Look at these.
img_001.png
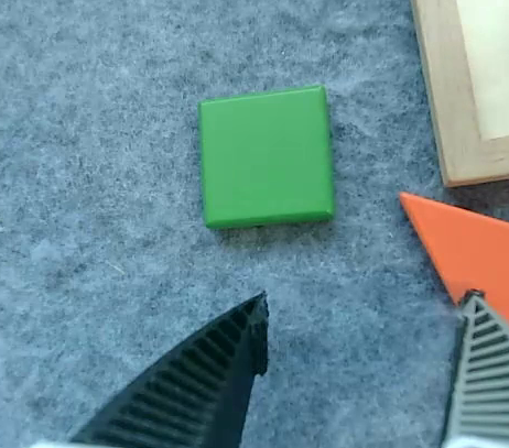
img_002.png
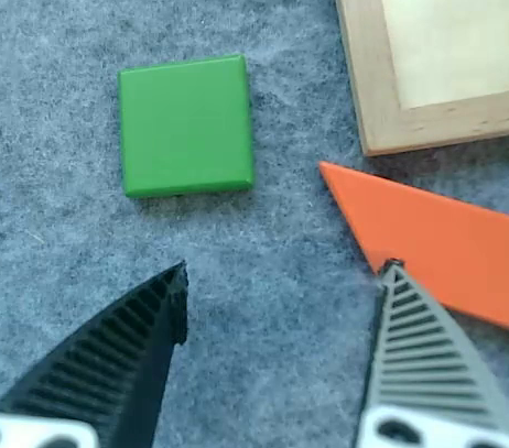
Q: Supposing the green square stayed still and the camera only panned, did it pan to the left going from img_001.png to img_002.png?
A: no
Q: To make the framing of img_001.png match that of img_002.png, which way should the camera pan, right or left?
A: right
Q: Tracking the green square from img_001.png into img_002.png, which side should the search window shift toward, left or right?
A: left
